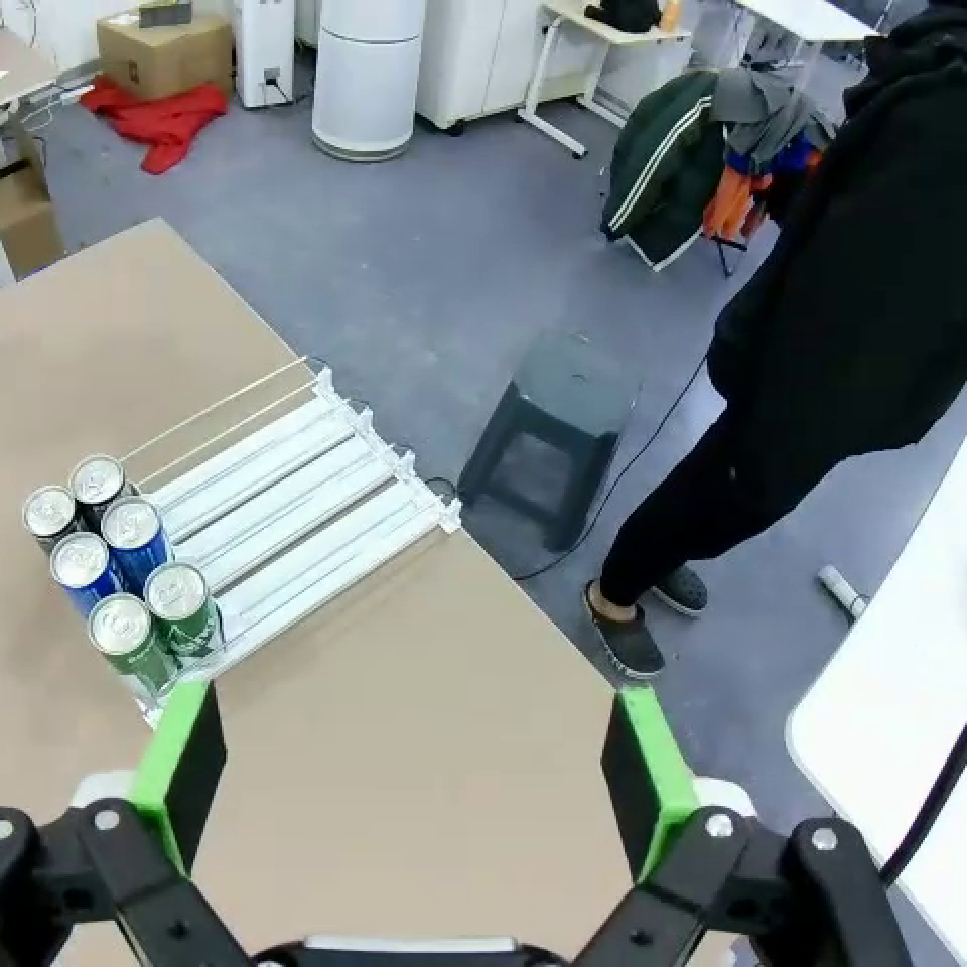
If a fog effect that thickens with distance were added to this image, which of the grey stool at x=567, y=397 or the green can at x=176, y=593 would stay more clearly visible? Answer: The green can
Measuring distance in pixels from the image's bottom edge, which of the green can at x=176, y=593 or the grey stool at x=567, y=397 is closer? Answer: The green can
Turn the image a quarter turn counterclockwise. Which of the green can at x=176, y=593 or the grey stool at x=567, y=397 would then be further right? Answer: The green can
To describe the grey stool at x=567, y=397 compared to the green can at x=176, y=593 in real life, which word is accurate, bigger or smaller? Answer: Bigger
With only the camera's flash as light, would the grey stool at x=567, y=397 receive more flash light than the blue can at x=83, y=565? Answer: No
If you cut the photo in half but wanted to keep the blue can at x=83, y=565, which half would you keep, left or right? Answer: Left
